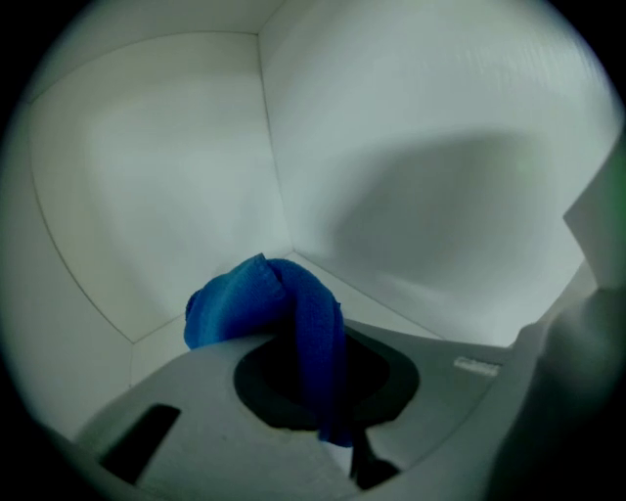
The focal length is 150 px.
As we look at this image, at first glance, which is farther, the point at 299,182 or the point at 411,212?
the point at 299,182

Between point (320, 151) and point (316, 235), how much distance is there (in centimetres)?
8.3

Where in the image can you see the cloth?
(256, 299)

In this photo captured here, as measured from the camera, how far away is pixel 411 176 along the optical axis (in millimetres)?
73

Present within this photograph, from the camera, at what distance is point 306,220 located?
0.524ft

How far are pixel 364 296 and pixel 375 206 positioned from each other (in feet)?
0.285

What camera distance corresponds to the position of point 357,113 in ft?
0.241

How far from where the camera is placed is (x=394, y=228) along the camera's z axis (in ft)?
0.314

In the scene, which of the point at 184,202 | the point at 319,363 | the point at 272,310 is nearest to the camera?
the point at 319,363

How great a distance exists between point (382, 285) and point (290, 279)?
3.21 inches

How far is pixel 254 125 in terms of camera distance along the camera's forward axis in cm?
12.0

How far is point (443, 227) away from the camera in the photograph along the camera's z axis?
0.235 feet

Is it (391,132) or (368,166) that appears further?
(368,166)

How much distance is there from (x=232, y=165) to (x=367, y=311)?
0.192 metres

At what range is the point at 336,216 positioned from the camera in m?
0.128

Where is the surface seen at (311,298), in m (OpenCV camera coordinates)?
(-0.003, 0.028, 0.080)

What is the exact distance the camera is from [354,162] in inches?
3.69

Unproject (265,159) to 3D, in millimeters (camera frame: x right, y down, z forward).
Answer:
(-56, -99, 144)
